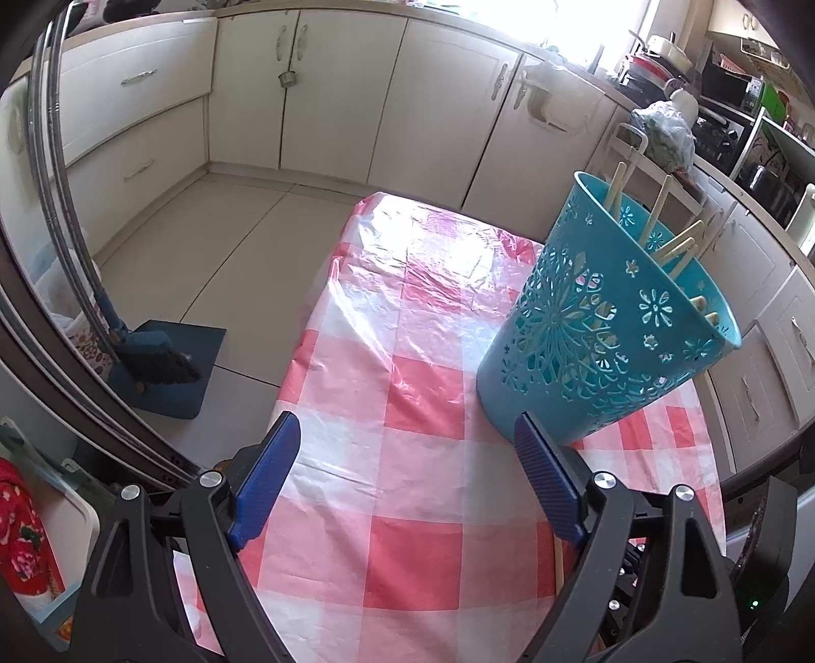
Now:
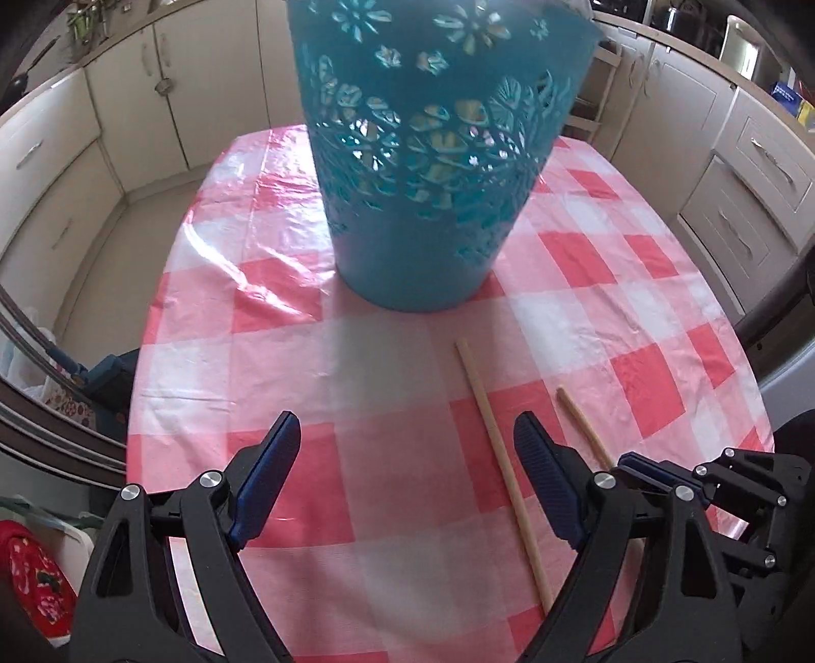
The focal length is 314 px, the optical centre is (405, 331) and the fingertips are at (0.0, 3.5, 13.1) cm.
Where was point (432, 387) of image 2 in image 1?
[529, 512]
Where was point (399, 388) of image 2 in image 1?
[508, 509]
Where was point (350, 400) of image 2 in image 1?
[474, 510]
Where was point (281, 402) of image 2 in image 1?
[424, 500]
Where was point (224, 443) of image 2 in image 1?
[369, 524]
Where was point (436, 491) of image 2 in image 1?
[516, 581]
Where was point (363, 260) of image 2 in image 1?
[518, 410]
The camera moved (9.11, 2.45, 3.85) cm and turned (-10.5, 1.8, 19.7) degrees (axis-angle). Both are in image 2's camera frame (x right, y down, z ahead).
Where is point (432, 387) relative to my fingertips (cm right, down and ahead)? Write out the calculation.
Same point in image 1: (529, 512)
Lens distortion: too large to triangulate
Estimated depth ≈ 14.8 cm
Right of the camera = (x - centre x) · depth / focal length = (432 - 405) · 14.8 / 314 = 1.3 cm
Down from the camera = (y - centre y) · depth / focal length = (387 - 331) · 14.8 / 314 = 2.6 cm
From the fingertips = (right, down, depth) - fingertips = (1.3, 2.6, 14.8) - (0.0, 3.5, 13.1) = (1.3, -0.9, 1.7) cm
If I closed now, would that point be between the fingertips? no
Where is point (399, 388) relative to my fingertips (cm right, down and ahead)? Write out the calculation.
Same point in image 1: (508, 509)
Lens distortion: too large to triangulate
Estimated depth ≈ 14.7 cm
Right of the camera = (x - centre x) · depth / focal length = (399 - 405) · 14.7 / 314 = -0.3 cm
Down from the camera = (y - centre y) · depth / focal length = (388 - 331) · 14.7 / 314 = 2.7 cm
From the fingertips = (right, down, depth) - fingertips = (-0.3, 2.7, 14.7) - (0.0, 3.5, 13.1) = (-0.3, -0.8, 1.6) cm
If I closed now, would that point be between the fingertips? no
